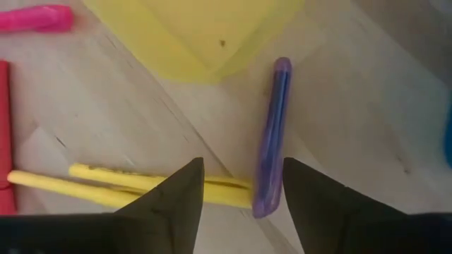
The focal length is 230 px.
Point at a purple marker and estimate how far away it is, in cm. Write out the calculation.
Location: (269, 173)
Edge pixels: (265, 216), (279, 58)
Apparent size = sqrt((279 - 265)^2 + (216 - 58)^2) = 159 px
Actual size ≈ 9.4 cm
Depth = focal length * actual size / apparent size = 230 * 9.4 / 159 = 13.6 cm
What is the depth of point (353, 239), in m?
0.058
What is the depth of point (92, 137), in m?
0.160
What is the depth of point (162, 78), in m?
0.146
